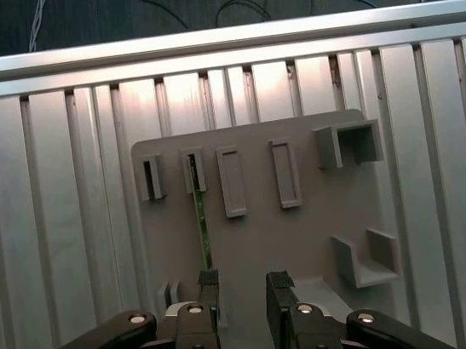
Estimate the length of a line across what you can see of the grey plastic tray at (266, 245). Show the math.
Physical size ~ 20.5 cm
Edges: (149, 256), (381, 220)
Apparent size = sqrt((381 - 149)**2 + (256 - 220)**2) = 235 px
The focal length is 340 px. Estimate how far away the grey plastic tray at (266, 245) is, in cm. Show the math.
Depth = focal length * physical size / apparent size = 340 * 20.5 / 235 = 29.7 cm
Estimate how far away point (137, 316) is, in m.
0.105
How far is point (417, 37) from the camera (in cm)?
31.0
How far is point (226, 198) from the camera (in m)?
0.281
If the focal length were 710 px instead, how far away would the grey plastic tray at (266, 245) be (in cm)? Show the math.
Depth = focal length * physical size / apparent size = 710 * 20.5 / 235 = 61.9 cm
